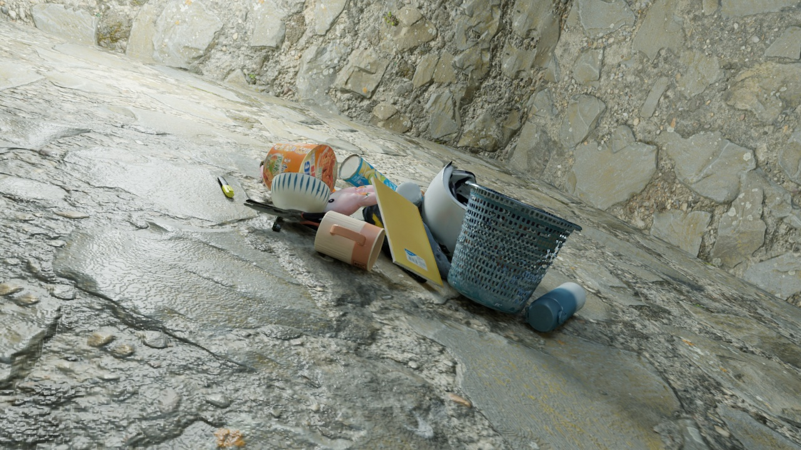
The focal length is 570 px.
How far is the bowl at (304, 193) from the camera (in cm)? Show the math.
Edge pixels: (271, 188), (329, 196)
True span across the view ≈ 11.7 cm
Span in the image = √((329 − 271)² + (196 − 188)²) = 59 px
Depth = focal length × true span ÷ span in the image = 570 × 11.7 ÷ 59 = 113.0 cm
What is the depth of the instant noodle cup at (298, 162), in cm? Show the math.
Edge pixels: (261, 164), (337, 168)
True span across the view ≈ 17.1 cm
Span in the image = √((337 − 261)² + (168 − 164)²) = 76 px
Depth = focal length × true span ÷ span in the image = 570 × 17.1 ÷ 76 = 128.2 cm
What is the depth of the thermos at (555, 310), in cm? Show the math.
Edge pixels: (529, 324), (583, 288)
True span across the view ≈ 12.6 cm
Span in the image = √((583 − 529)² + (324 − 288)²) = 65 px
Depth = focal length × true span ÷ span in the image = 570 × 12.6 ÷ 65 = 110.5 cm
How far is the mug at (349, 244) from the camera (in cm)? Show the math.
Edge pixels: (317, 228), (380, 251)
True span across the view ≈ 11.9 cm
Span in the image = √((380 − 317)² + (251 − 228)²) = 67 px
Depth = focal length × true span ÷ span in the image = 570 × 11.9 ÷ 67 = 101.2 cm
